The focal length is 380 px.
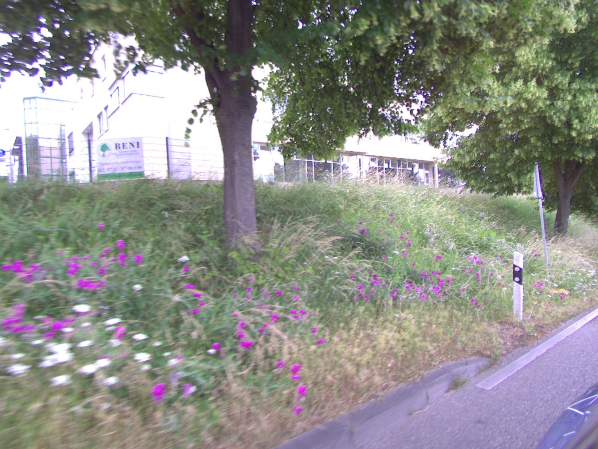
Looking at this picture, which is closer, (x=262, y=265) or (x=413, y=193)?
(x=262, y=265)

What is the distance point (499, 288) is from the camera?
7.40 metres

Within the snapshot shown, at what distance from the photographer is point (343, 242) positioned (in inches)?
299

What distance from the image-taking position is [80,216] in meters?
4.76

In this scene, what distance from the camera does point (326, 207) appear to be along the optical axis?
28.0 ft

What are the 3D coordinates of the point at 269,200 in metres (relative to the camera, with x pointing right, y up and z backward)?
(-0.63, 0.49, -8.03)

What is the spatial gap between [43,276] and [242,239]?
2404 millimetres

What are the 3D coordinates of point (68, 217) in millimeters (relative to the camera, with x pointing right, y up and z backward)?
(-2876, 83, -4562)

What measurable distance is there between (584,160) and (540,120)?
3.99 meters

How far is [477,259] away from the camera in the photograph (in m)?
9.22

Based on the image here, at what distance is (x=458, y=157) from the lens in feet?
47.1

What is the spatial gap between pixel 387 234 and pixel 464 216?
17.3 feet

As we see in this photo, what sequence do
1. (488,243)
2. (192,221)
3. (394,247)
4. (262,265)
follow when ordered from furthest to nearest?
(488,243) → (394,247) → (192,221) → (262,265)

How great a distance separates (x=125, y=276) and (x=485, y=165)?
46.3 ft

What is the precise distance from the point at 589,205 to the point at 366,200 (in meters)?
13.7

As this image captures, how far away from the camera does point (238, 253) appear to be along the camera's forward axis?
501cm

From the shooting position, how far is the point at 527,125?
41.8ft

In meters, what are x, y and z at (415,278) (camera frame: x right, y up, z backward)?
(1.89, -0.85, -6.34)

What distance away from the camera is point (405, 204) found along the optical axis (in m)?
11.6

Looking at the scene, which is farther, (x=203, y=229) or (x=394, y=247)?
(x=394, y=247)

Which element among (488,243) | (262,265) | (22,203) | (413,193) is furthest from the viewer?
(413,193)

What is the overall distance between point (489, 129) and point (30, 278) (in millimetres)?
15065

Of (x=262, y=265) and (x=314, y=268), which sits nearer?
(x=262, y=265)
